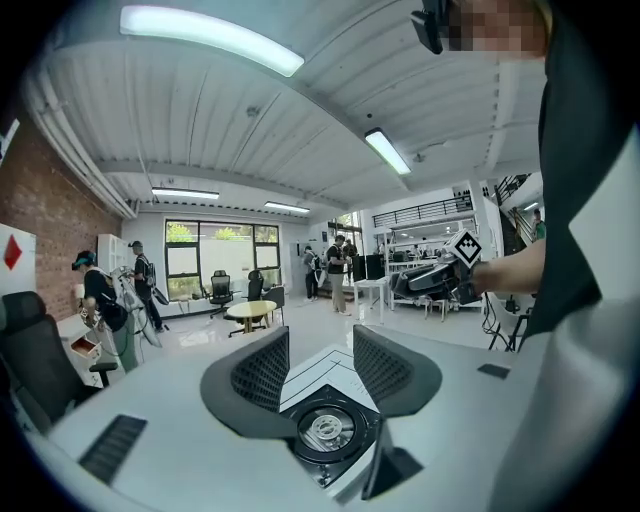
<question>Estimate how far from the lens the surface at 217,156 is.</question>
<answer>187.1 cm</answer>
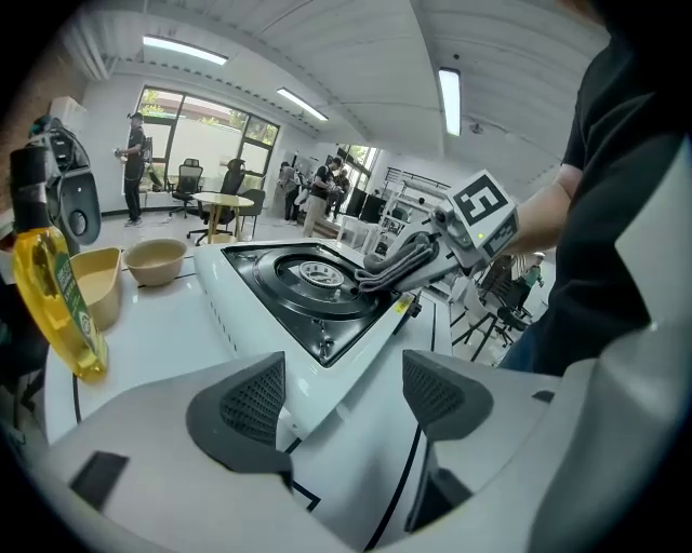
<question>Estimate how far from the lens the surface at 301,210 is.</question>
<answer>453.9 cm</answer>
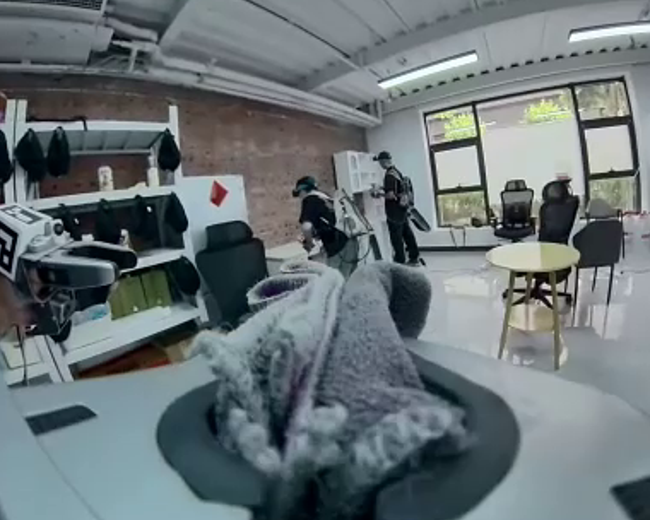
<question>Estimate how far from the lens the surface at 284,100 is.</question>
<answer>283.4 cm</answer>
